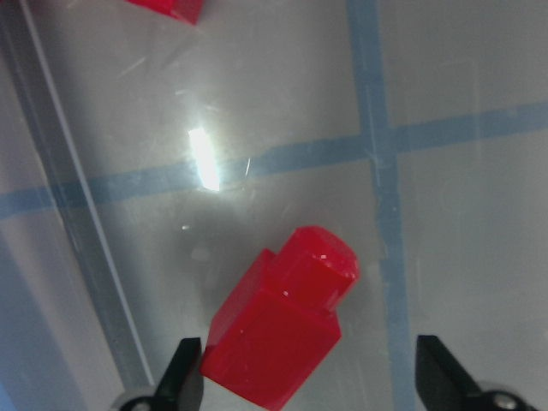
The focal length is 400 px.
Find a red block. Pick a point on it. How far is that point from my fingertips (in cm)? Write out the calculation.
Where the fingertips would meet: at (307, 349), depth ~ 16.0 cm
Red block: at (282, 334), depth ~ 12.5 cm
Ahead = object depth - fingertip depth = 12.5 - 16.0 = -3.5 cm
Right of the fingertips ~ -1.0 cm
Down from the fingertips ~ -1.7 cm
Total distance = sqrt(ahead**2 + right**2 + down**2) = sqrt((-3.5)**2 + (-1.0)**2 + (-1.7)**2) = 4.0 cm
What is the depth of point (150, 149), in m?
0.140
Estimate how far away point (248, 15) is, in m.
0.127
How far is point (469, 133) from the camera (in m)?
0.141
